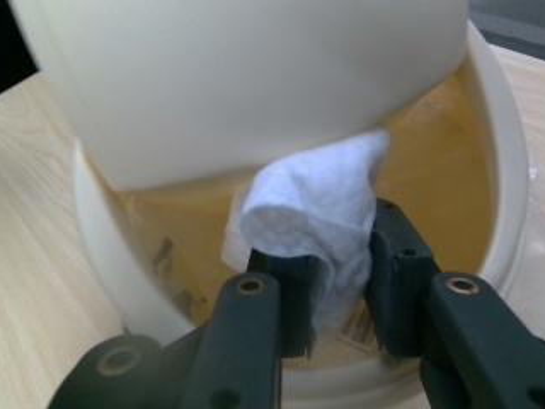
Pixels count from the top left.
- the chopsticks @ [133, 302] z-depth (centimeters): can't see any chopsticks
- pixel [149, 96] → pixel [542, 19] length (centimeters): 158.6
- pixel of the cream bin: [503, 154]
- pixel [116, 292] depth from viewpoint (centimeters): 8.6
